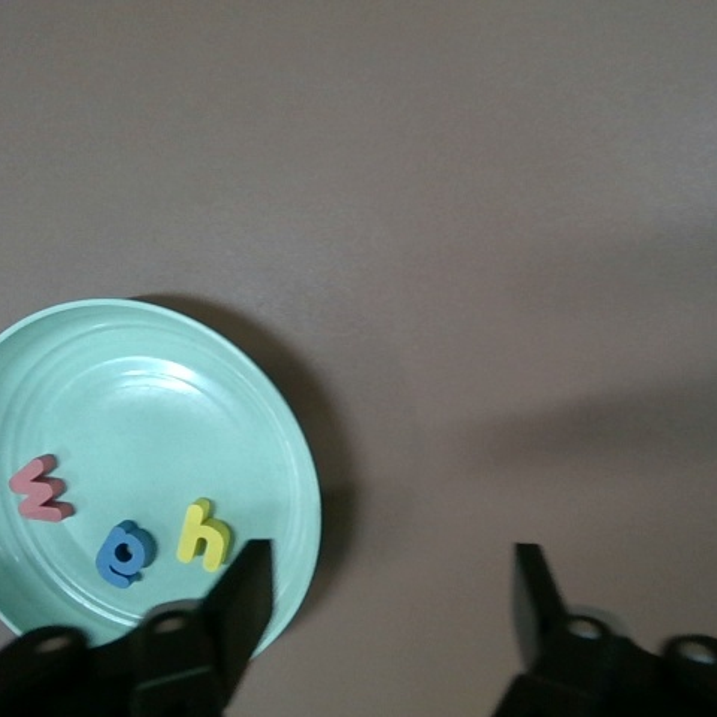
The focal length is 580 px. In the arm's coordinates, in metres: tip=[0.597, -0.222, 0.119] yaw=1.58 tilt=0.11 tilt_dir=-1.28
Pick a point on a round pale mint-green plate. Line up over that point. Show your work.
Round pale mint-green plate: at (157, 417)
Spot straight below the gripper: (433, 460)
Offset right in the image ≈ -0.141 m
Offset up in the image ≈ 0.022 m
Image right, in the arm's axes = (cos(yaw), sin(yaw)) = (cos(1.58), sin(1.58)) = (-0.009, 1.000)
Image up, in the arm's axes = (-sin(yaw), cos(yaw)) = (-1.000, -0.009)
Move = offset right × image right + offset up × image up = -0.141 × (-0.009, 1.000) + 0.022 × (-1.000, -0.009) = (-0.021, -0.141) m
New position = tip + move = (0.597, -0.222) + (-0.021, -0.141) = (0.576, -0.363) m
Length of the move = √((-0.021)² + (-0.141)²) = 0.143 m
Lined up already (within 0.02 m)? 0.143 ≥ 0.02, so no
